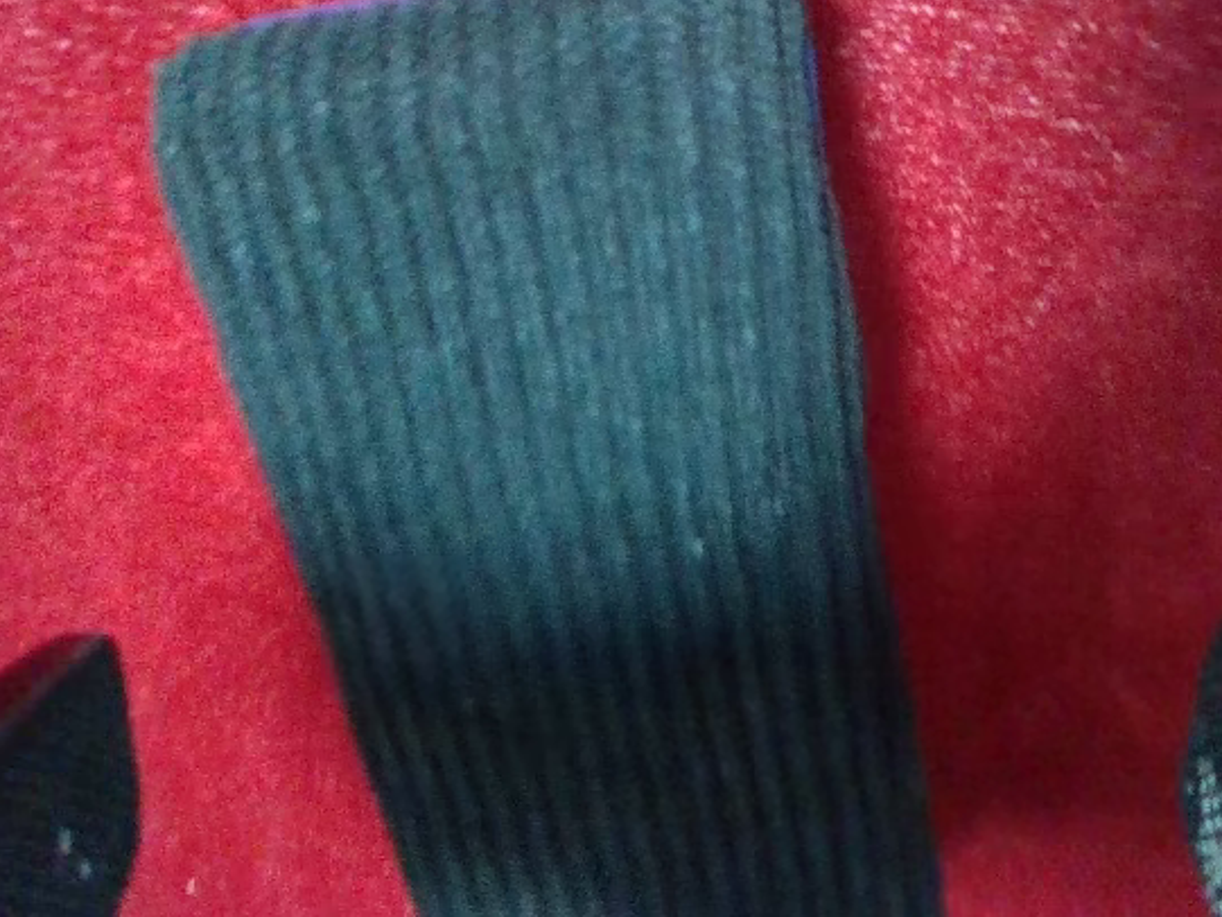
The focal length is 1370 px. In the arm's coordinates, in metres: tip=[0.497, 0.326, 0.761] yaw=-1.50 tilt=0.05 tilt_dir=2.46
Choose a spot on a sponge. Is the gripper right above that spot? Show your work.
Sponge: at (507, 222)
Going straight down, the gripper lands at: (659, 701)
Offset right in the picture ≈ -0.012 m
Offset up in the picture ≈ 0.045 m
Picture right, in the arm's axes = (cos(yaw), sin(yaw)) = (cos(-1.50), sin(-1.50)) = (0.071, -0.997)
Picture up, in the arm's axes = (-sin(yaw), cos(yaw)) = (0.997, 0.071)
Move = offset right × picture right + offset up × picture up = -0.012 × (0.071, -0.997) + 0.045 × (0.997, 0.071) = (0.044, 0.015) m
Goal = tip + move = (0.497, 0.326) + (0.044, 0.015) = (0.541, 0.341) m
Length of the move = √(0.044² + 0.015²) = 0.046 m
Lined up (within 0.02 m)? 0.046 ≥ 0.02, so no
